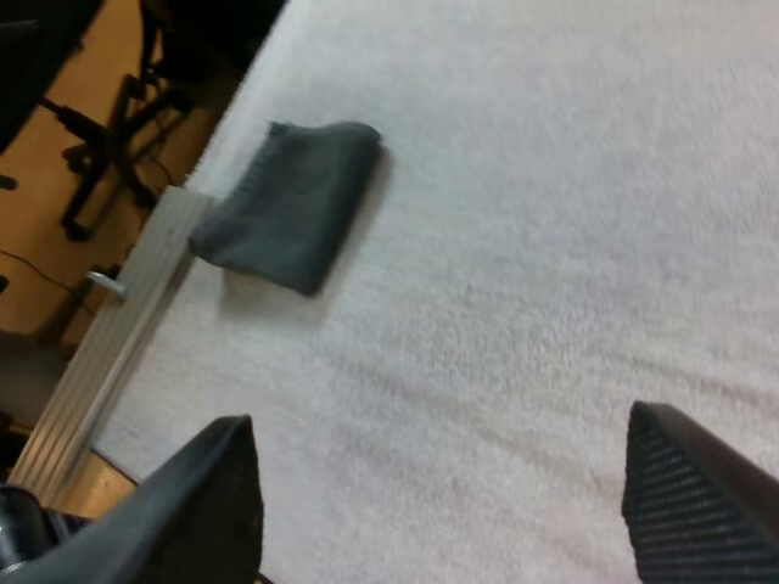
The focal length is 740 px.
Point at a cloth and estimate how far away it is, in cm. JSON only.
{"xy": [280, 228], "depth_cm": 59.4}
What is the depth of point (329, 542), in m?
0.484
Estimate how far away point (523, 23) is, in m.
0.579
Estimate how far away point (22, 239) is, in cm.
281.4
